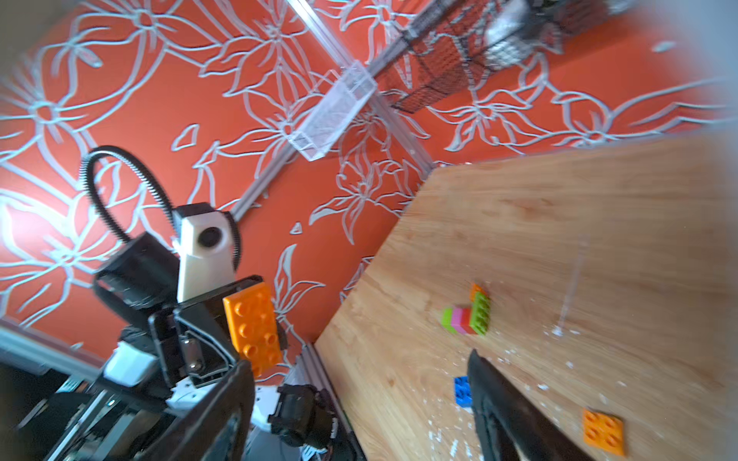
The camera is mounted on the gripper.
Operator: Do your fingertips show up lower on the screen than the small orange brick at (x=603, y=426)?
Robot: Nope.
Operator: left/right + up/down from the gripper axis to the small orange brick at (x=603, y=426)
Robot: 26.9 cm to the right and 22.9 cm down.
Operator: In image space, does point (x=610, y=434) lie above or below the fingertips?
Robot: Below.
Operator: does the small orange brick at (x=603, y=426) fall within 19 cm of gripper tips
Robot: Nope.
